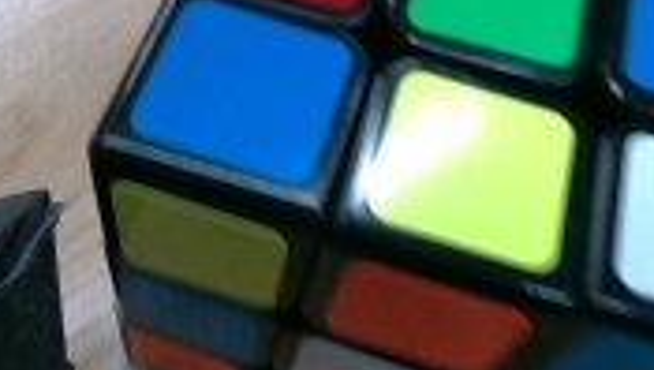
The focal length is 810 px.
What's the z-distance of the point at (483, 140) from the camera? (Unit: cm) Answer in JSON.
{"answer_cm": 6.5}
Find the distance between the scrambled colour cube at (469, 132) and the camera. (Unit: cm) Answer in JSON.
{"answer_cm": 6.5}
Which is the more distant of the point at (278, 166) and the point at (117, 360)? Answer in JSON.
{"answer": "point at (117, 360)"}
Compute the depth of the point at (91, 110) in camera coordinates. (Unit: cm) Answer in JSON.
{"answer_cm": 13.1}
What's the range from the camera to the point at (386, 158)? (Unit: cm) Answer in JSON.
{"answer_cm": 6.3}
Please estimate how far the point at (386, 158) lies from the scrambled colour cube at (469, 132). (Unit: cm) Answer in JSON.
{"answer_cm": 0.7}
